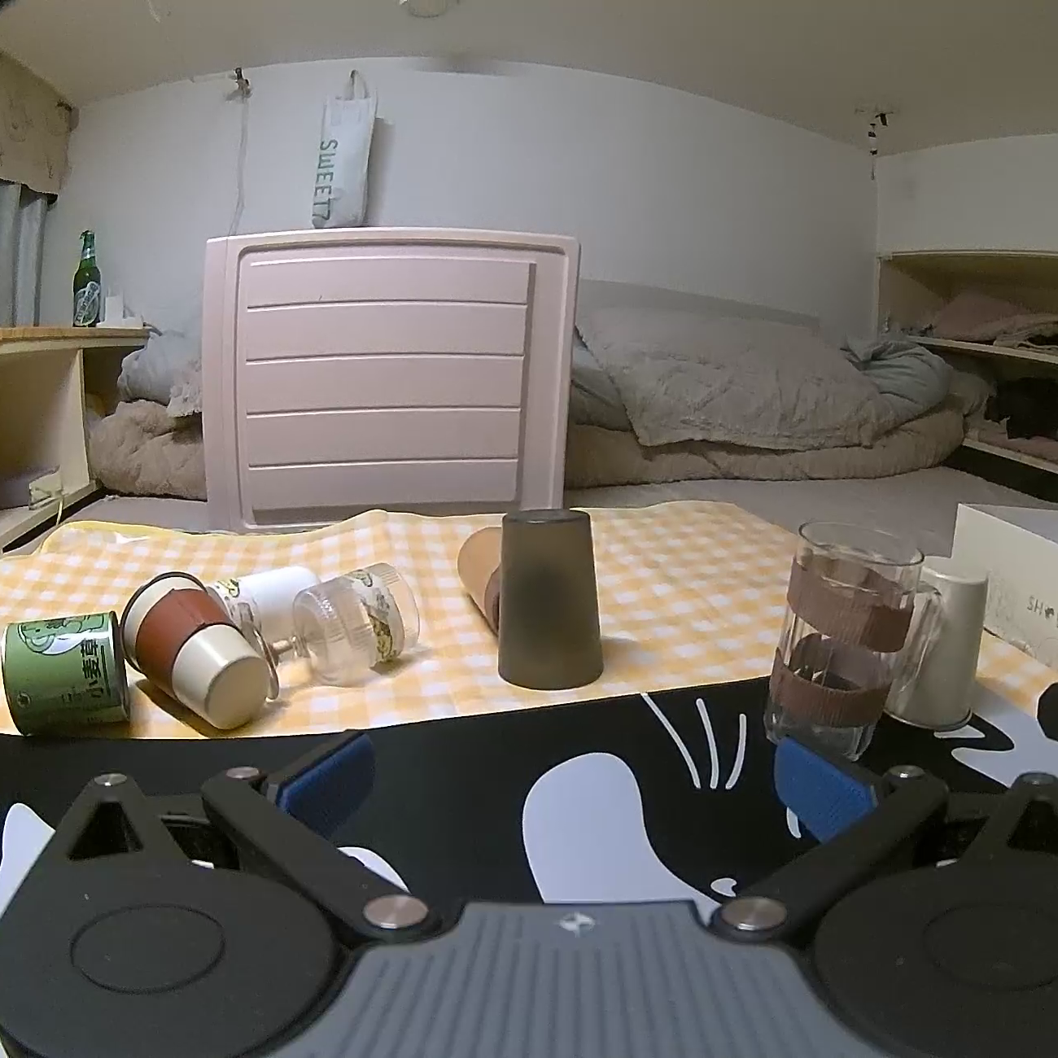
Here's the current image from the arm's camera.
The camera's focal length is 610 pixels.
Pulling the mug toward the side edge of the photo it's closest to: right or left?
right
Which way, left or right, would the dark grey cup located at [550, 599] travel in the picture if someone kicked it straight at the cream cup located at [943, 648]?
right
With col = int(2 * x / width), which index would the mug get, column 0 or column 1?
column 1
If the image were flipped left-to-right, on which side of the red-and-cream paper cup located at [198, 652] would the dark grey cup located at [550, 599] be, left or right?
left
